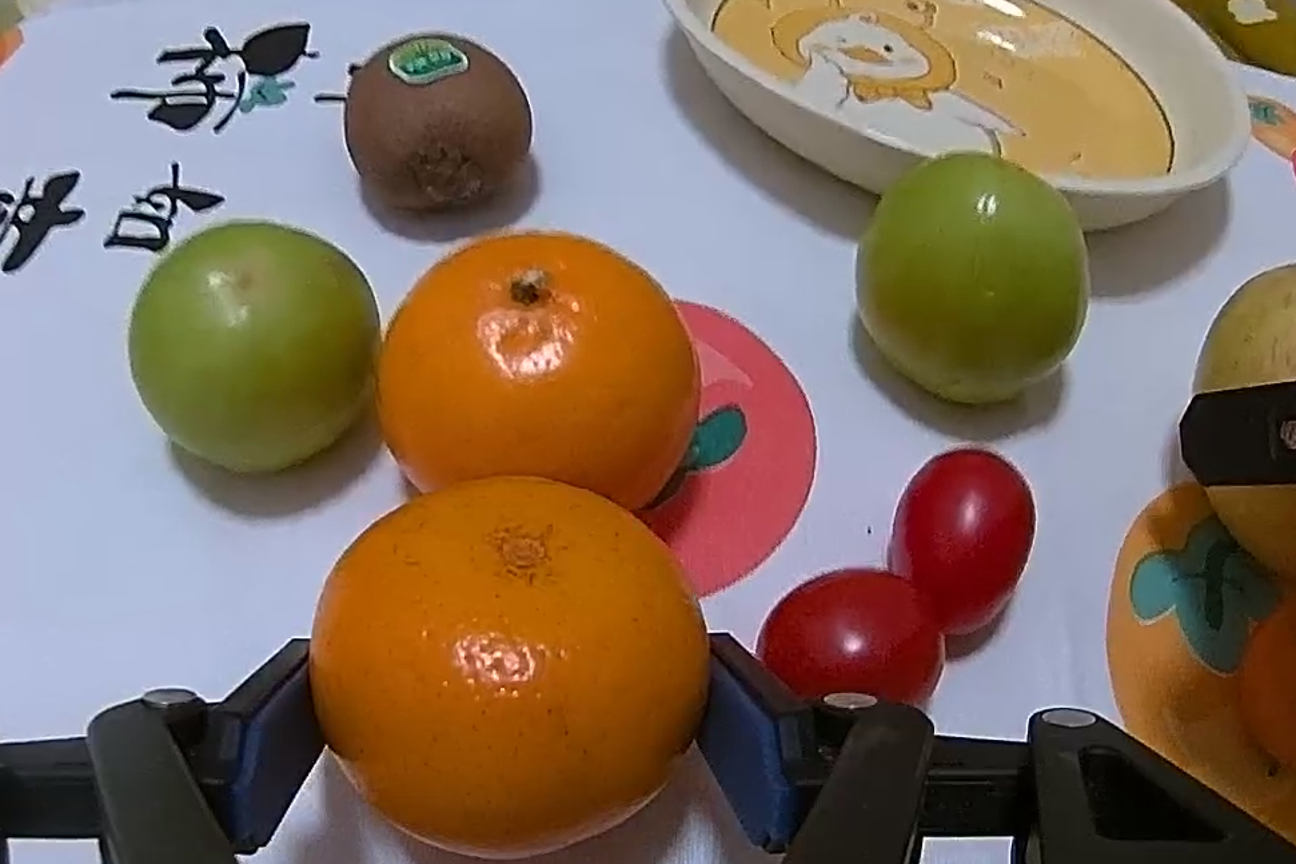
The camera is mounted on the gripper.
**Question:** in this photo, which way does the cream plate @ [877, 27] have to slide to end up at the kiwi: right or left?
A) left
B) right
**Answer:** A) left

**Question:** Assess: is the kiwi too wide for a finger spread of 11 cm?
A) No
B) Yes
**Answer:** A) No

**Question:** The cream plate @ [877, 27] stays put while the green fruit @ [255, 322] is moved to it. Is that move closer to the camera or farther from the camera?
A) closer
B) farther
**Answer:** B) farther

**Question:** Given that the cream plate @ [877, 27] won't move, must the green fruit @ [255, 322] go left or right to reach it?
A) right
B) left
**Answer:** A) right

